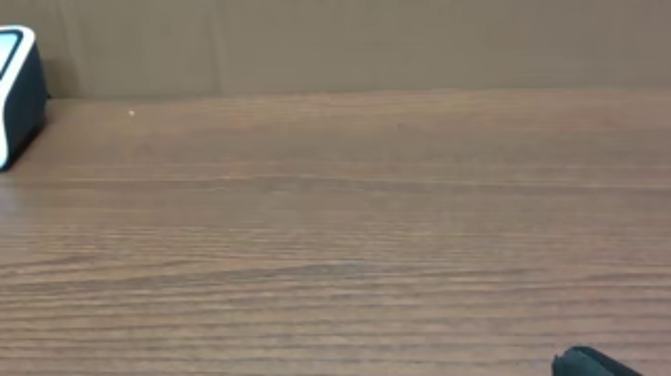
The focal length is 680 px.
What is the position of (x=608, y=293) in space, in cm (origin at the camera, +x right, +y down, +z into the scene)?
(14.0, 5.4, 39.1)

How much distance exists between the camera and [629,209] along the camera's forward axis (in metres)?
0.459

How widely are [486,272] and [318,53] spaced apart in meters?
0.287

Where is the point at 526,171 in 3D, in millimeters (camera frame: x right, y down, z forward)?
(129, -13, 500)

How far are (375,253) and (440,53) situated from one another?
253mm

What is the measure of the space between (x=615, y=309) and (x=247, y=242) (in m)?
0.206

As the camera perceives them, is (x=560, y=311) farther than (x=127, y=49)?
No

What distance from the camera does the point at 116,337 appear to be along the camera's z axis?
0.364 meters

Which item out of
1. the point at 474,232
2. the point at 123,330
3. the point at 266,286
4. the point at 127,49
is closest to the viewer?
the point at 123,330

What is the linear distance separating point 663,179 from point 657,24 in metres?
0.170

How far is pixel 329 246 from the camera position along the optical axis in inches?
16.92

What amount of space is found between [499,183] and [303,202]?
13.3 cm

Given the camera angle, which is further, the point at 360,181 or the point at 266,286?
the point at 360,181

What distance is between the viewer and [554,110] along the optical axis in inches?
22.85

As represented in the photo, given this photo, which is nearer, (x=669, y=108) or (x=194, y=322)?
(x=194, y=322)

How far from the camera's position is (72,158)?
54.6cm

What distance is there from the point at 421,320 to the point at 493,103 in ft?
0.912

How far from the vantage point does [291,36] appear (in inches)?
24.10

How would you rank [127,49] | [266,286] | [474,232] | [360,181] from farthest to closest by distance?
[127,49]
[360,181]
[474,232]
[266,286]

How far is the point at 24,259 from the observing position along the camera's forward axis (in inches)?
16.74

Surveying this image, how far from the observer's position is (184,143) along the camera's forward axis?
0.560 meters

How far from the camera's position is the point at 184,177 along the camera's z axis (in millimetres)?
511

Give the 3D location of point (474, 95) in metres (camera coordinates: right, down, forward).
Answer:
(0.117, -0.081, 0.612)
